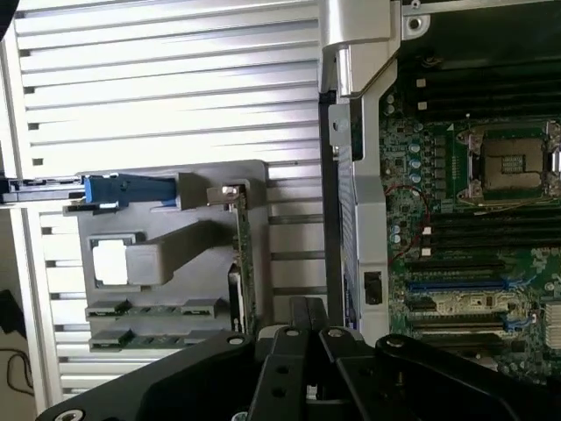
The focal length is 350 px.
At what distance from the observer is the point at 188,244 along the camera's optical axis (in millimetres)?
305

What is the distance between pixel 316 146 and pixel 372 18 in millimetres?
184

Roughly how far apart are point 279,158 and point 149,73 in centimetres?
16.9

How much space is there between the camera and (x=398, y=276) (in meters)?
0.348

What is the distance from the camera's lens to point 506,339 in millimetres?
341

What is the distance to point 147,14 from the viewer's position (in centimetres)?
36.2

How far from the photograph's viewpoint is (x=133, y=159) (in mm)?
384

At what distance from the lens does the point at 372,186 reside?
201 millimetres

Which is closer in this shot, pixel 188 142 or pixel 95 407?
pixel 95 407

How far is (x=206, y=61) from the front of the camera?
36.3 cm

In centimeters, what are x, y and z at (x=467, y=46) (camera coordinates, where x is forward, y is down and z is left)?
(27.0, -13.4, -14.9)

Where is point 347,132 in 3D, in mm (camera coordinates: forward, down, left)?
(206, -49, -40)

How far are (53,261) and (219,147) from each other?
0.246 meters

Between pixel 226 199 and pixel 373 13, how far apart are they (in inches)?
5.82

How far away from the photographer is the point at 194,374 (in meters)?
0.090

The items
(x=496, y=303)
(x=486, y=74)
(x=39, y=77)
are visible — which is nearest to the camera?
(x=486, y=74)

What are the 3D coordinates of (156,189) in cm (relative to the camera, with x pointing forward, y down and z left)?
(30.2, -2.2, 10.8)

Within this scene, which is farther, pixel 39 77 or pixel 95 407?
pixel 39 77

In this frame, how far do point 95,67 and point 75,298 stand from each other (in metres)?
0.270

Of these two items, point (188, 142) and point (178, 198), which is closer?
point (178, 198)

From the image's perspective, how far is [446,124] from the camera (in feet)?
1.071

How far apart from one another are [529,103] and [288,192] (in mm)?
242

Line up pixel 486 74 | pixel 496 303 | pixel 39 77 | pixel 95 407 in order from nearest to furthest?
pixel 95 407
pixel 486 74
pixel 496 303
pixel 39 77
